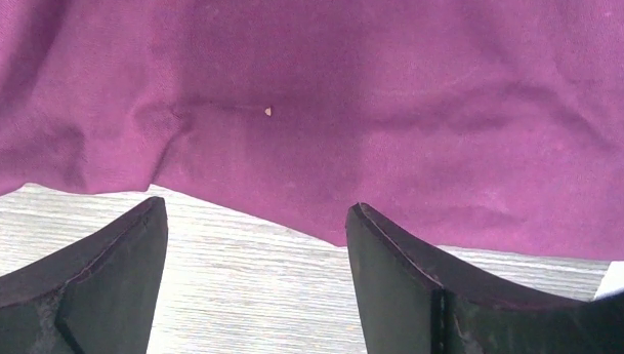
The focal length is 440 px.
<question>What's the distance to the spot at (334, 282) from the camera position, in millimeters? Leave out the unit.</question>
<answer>258</answer>
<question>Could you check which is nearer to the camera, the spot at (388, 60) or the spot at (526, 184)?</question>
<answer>spot at (388, 60)</answer>
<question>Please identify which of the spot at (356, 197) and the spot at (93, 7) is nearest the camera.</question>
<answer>spot at (93, 7)</answer>
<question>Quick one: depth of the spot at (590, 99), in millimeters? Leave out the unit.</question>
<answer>217</answer>
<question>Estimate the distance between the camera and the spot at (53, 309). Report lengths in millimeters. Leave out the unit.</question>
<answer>67</answer>
